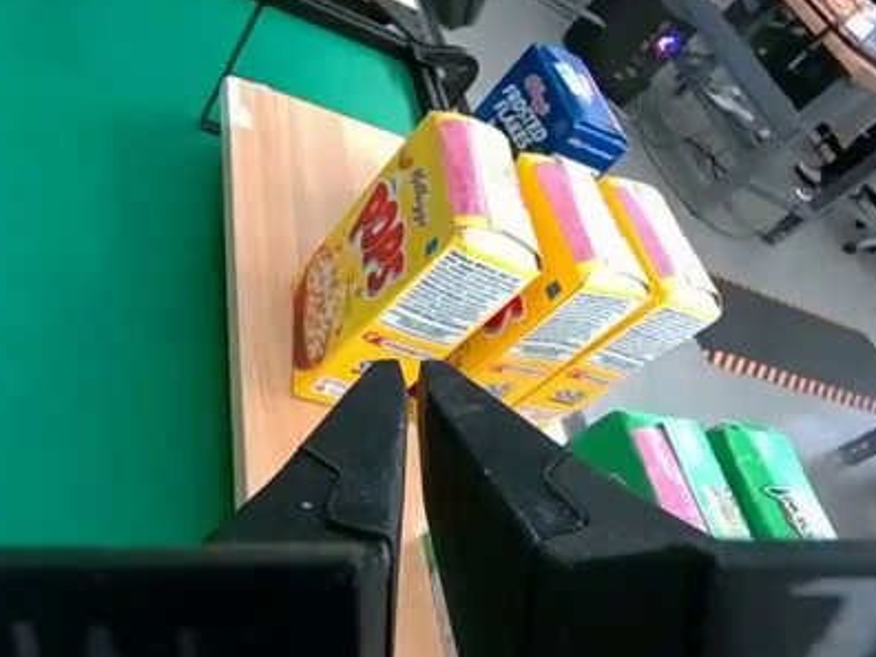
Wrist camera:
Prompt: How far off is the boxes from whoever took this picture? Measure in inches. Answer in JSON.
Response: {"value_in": 10.5}

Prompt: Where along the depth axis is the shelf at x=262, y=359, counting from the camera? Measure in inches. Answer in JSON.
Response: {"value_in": 13.0}

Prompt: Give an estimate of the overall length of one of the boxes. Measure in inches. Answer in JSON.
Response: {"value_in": 5.5}

